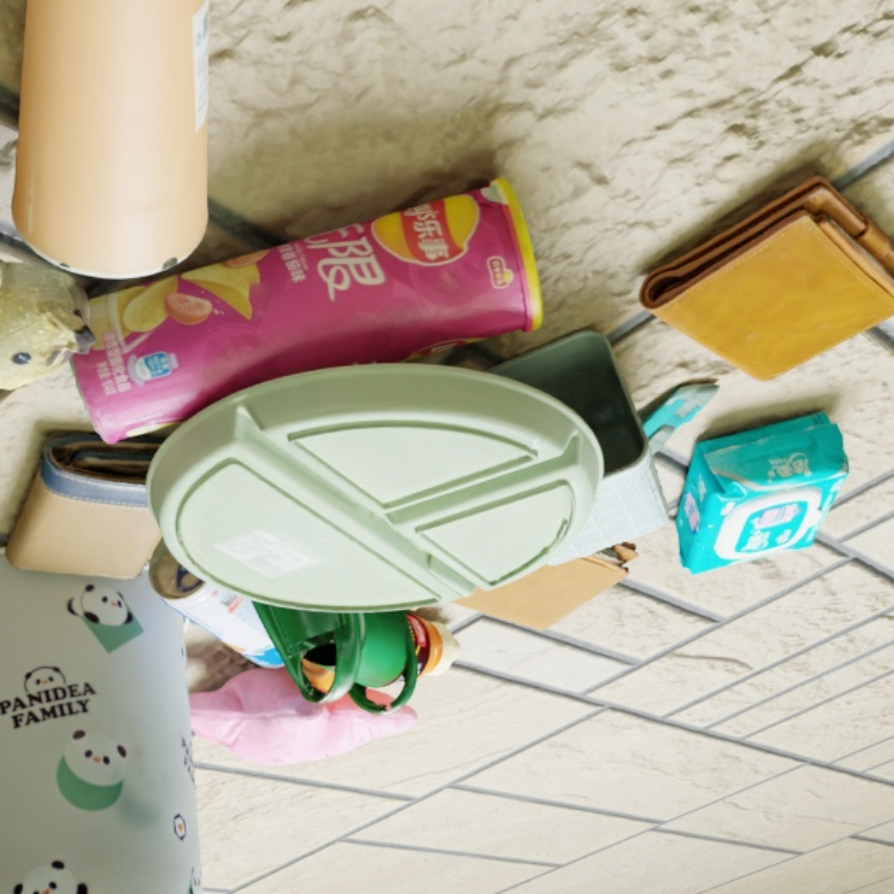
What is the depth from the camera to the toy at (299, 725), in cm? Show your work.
Edge pixels: (190, 697), (416, 721)
Actual size parallel to the image plane ~ 17.5 cm
Size in pixels = sqrt((416 - 190)**2 + (721 - 697)**2) = 227 px
Focal length ~ 1300 px
Distance = focal length * actual size / size in pixels = 1300 * 17.5 / 227 = 100.2 cm
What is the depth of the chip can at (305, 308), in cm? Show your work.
Edge pixels: (76, 383), (532, 248)
Actual size parallel to the image plane ~ 22.1 cm
Size in pixels = sqrt((532 - 76)**2 + (383 - 248)**2) = 476 px
Distance = focal length * actual size / size in pixels = 1300 * 22.1 / 476 = 60.4 cm
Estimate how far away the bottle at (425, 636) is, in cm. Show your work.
Edge pixels: (303, 666), (458, 643)
Actual size parallel to the image plane ~ 11.5 cm
Size in pixels = sqrt((458 - 303)**2 + (666 - 643)**2) = 157 px
Distance = focal length * actual size / size in pixels = 1300 * 11.5 / 157 = 95.2 cm
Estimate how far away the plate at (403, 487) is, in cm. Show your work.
Edge pixels: (147, 475), (605, 475)
Actual size parallel to the image plane ~ 23.0 cm
Size in pixels = 605 - 147 = 458 px
Distance = focal length * actual size / size in pixels = 1300 * 23.0 / 458 = 65.3 cm
